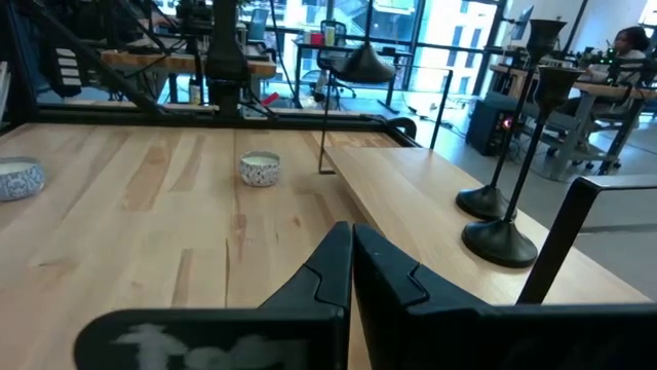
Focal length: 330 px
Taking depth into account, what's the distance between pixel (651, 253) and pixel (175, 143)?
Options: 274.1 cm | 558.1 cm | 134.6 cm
274.1 cm
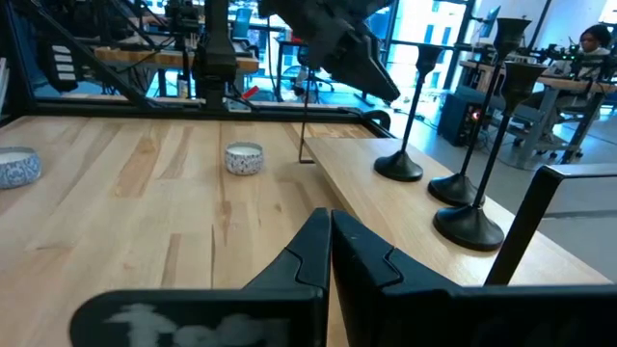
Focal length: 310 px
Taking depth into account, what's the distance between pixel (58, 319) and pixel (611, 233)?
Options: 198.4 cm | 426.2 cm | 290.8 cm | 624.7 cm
290.8 cm
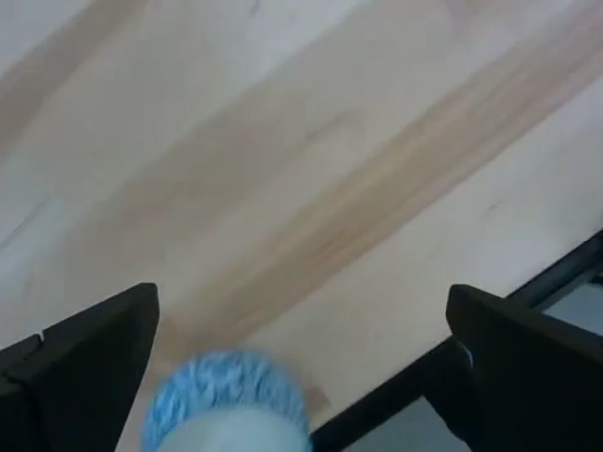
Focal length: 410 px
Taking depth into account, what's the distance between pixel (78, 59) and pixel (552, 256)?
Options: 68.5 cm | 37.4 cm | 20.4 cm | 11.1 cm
20.4 cm
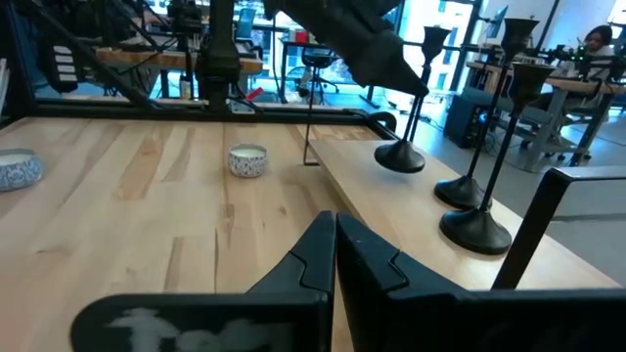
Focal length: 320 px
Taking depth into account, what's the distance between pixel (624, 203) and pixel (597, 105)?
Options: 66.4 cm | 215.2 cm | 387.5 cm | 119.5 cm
119.5 cm
